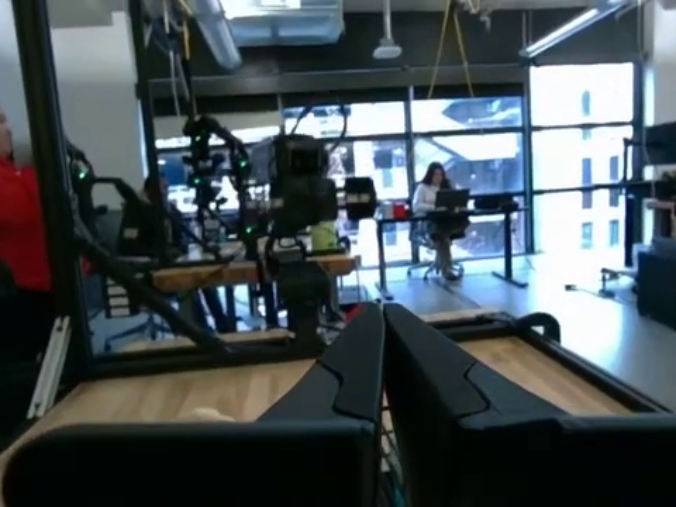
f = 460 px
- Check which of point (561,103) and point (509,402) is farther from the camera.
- That's point (561,103).
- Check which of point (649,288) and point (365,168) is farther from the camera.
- That's point (365,168).
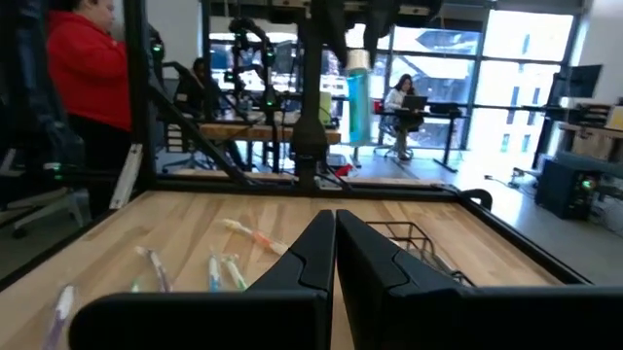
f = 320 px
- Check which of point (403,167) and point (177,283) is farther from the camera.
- That's point (403,167).
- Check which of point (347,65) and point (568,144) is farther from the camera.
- That's point (568,144).
